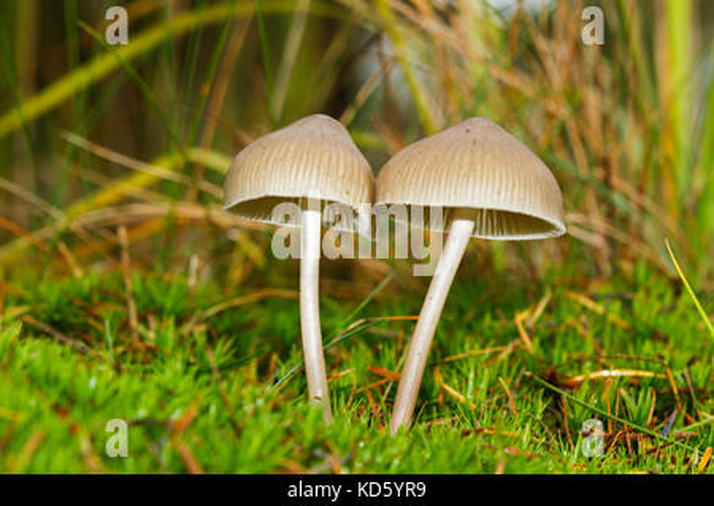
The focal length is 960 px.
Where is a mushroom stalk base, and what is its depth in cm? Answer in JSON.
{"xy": [430, 319], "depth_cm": 13.1}
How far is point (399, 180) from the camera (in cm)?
12.5
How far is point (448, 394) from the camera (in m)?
0.139
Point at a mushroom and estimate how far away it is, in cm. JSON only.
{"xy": [472, 207], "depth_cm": 12.9}
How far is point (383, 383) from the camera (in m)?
0.143
